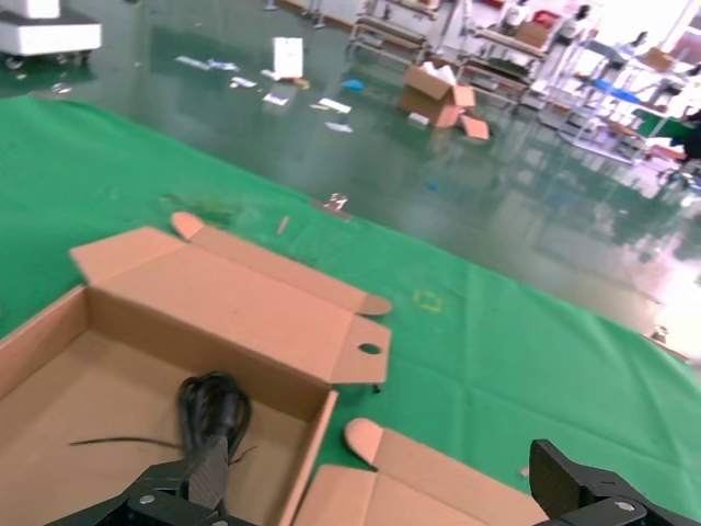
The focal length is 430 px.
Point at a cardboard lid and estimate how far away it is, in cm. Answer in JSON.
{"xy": [145, 267], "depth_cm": 44.4}
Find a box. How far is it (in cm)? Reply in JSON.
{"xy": [167, 312], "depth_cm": 38.1}
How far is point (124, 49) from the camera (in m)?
3.356
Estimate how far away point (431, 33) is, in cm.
589.4
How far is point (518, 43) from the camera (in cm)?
562.8
